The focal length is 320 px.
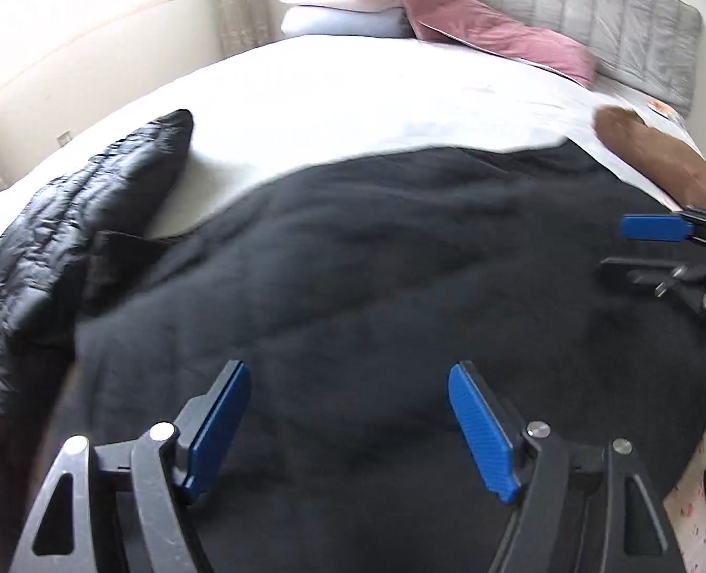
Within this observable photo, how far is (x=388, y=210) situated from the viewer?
0.678 feet

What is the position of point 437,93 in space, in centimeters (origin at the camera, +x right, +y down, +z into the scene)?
(15.5, -35.7, 50.7)

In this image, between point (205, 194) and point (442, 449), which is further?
point (205, 194)

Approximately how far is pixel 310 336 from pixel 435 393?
70 millimetres

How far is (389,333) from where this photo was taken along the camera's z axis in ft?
0.54

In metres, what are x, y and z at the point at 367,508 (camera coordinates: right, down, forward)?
(0.006, 0.092, 0.112)

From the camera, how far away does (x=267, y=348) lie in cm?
16.4

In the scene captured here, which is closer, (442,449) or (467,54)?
(442,449)

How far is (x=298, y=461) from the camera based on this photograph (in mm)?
126

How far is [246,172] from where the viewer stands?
0.34m

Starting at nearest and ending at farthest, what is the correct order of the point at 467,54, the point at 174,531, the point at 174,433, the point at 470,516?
the point at 174,531
the point at 174,433
the point at 470,516
the point at 467,54

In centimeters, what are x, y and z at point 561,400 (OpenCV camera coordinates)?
(10.5, 5.7, 13.2)

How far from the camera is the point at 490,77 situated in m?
0.60

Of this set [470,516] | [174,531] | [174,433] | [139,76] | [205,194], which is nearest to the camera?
[174,531]

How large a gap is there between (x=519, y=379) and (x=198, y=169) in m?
0.40

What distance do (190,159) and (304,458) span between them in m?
0.40

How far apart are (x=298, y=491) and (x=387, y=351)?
0.08 m

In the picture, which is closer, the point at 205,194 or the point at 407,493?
the point at 407,493

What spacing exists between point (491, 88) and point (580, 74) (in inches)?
21.56

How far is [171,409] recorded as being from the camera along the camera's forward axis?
0.462ft

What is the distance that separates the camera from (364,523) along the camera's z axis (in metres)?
0.11

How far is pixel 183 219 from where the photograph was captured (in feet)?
0.96

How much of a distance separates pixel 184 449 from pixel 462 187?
0.24m
